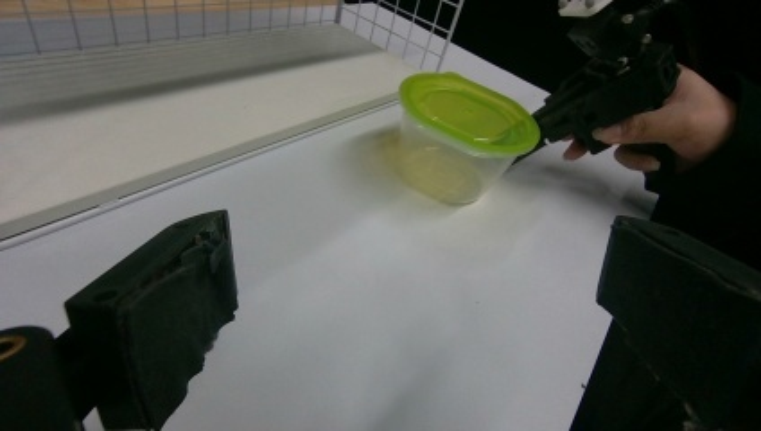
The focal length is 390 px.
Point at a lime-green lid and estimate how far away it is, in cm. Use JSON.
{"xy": [453, 105], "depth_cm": 31.9}
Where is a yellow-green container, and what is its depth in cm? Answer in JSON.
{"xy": [463, 148], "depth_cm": 25.8}
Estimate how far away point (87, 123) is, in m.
0.236
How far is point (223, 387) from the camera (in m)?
0.161
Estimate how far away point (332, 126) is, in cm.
33.0
